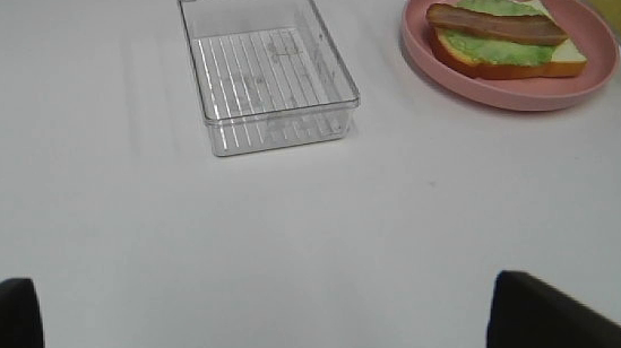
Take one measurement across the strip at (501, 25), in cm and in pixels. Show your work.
Real span ~ 13.2 cm
Edges: (427, 17), (565, 33)
Span in pixels = sqrt((565 - 427)**2 + (33 - 17)**2) = 139 px
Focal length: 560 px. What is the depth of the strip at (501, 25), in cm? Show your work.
Depth = focal length * real span / span in pixels = 560 * 13.2 / 139 = 53.2 cm
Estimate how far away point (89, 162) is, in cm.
47.4
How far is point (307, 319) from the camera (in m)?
0.379
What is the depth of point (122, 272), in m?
0.403
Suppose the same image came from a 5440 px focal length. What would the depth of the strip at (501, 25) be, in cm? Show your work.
Depth = focal length * real span / span in pixels = 5440 * 13.2 / 139 = 516.6 cm
